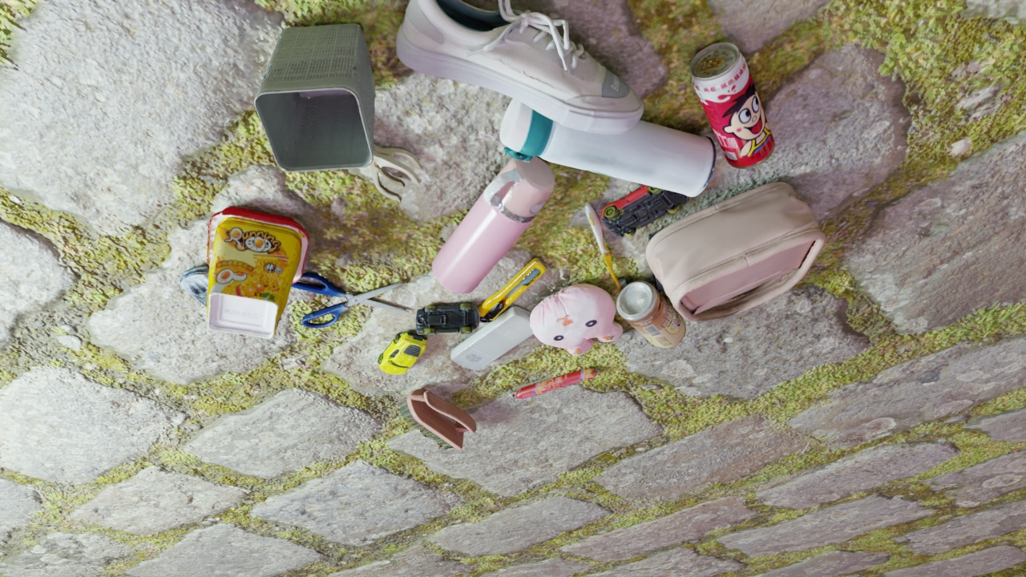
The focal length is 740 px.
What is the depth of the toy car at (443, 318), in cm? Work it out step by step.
Endpoints: (415, 320), (479, 317)
Real size ~ 8.9 cm
Apparent size = sqrt((479 - 415)**2 + (320 - 317)**2) = 64 px
Depth = focal length * real size / apparent size = 740 * 8.9 / 64 = 102.9 cm
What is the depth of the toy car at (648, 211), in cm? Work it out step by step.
Endpoints: (612, 232), (683, 195)
Real size ~ 9.5 cm
Apparent size = sqrt((683 - 612)**2 + (232 - 195)**2) = 80 px
Depth = focal length * real size / apparent size = 740 * 9.5 / 80 = 87.9 cm
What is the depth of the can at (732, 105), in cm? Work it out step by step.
Endpoints: (710, 44), (754, 164)
Real size ~ 13.1 cm
Apparent size = sqrt((754 - 710)**2 + (164 - 44)**2) = 128 px
Depth = focal length * real size / apparent size = 740 * 13.1 / 128 = 75.7 cm
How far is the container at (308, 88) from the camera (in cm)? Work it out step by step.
Endpoints: (314, 25), (314, 170)
Real size ~ 13.4 cm
Apparent size = 170 - 25 = 145 px
Depth = focal length * real size / apparent size = 740 * 13.4 / 145 = 68.4 cm
